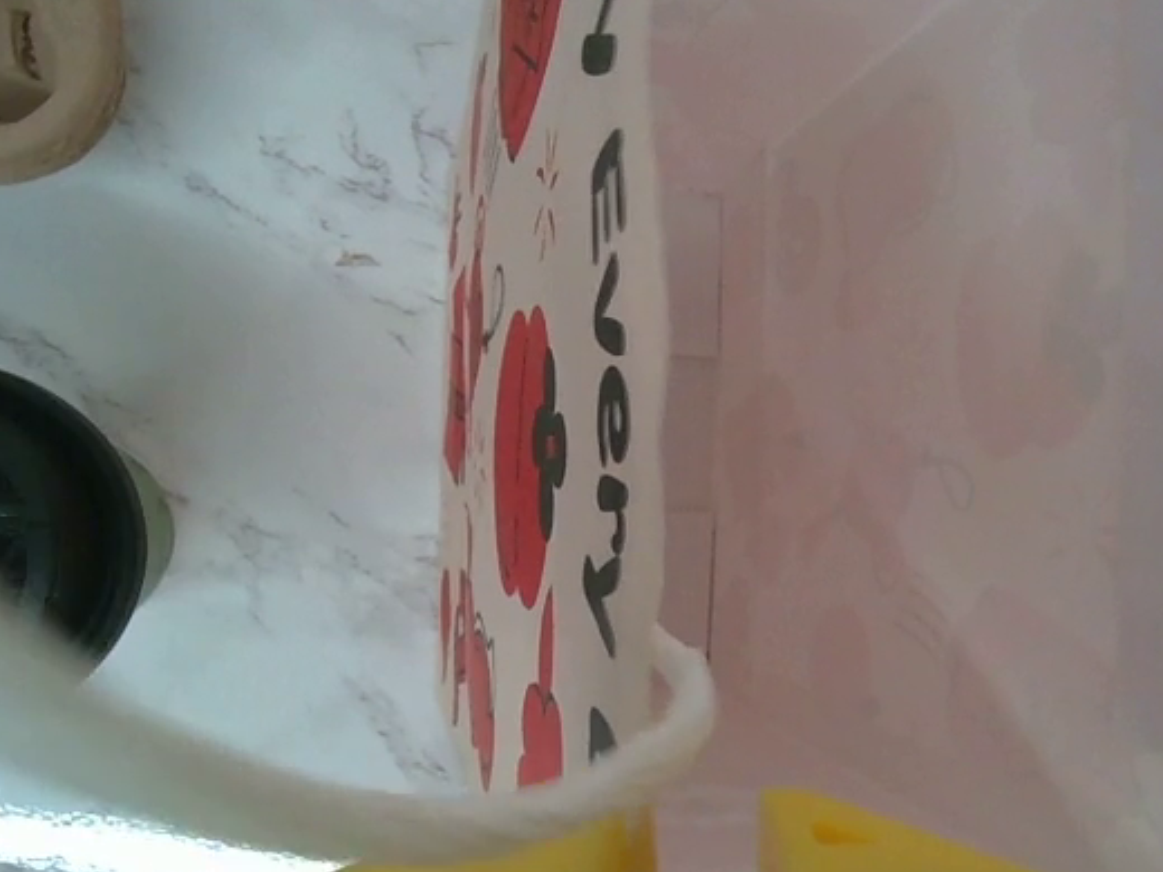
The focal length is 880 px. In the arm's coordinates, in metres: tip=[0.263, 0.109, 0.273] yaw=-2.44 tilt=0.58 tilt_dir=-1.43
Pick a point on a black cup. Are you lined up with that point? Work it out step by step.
Black cup: pixel (70, 515)
Going straight down, the gripper lands at: (473, 614)
Offset right in the image ≈ -0.100 m
Offset up in the image ≈ 0.035 m
Image right, in the arm's axes = (cos(yaw), sin(yaw)) = (cos(-2.44), sin(-2.44)) = (-0.764, -0.645)
Image up, in the arm's axes = (-sin(yaw), cos(yaw)) = (0.645, -0.764)
Move = offset right × image right + offset up × image up = -0.100 × (-0.764, -0.645) + 0.035 × (0.645, -0.764) = (0.099, 0.038) m
New position = tip + move = (0.263, 0.109) + (0.099, 0.038) = (0.362, 0.147) m
Length of the move = √(0.099² + 0.038²) = 0.106 m
Lined up (within 0.02 m)? 0.106 ≥ 0.02, so no
